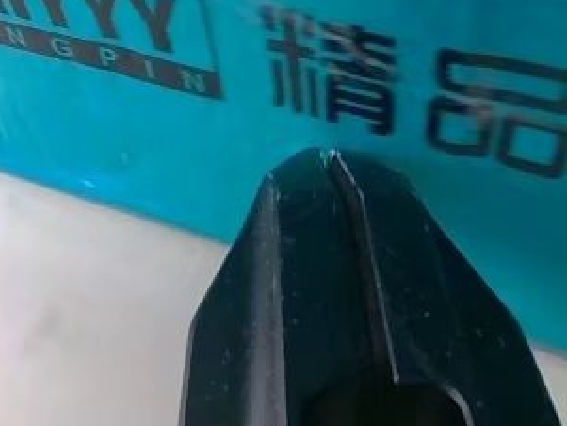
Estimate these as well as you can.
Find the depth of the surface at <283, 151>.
~107 mm
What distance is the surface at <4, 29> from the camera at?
~114 mm
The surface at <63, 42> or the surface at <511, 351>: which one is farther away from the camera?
the surface at <63, 42>
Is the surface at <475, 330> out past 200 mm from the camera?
no
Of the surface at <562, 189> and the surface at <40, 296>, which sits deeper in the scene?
the surface at <40, 296>
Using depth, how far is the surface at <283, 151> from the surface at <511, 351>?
~50 mm
